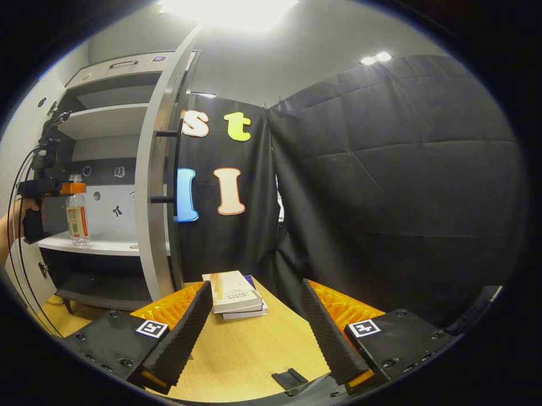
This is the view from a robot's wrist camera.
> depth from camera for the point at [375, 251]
65.5cm
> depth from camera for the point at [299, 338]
43.8cm
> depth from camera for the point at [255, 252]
112.2cm
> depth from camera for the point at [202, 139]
99.7cm
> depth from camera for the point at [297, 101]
103.7cm
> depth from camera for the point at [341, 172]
79.1cm
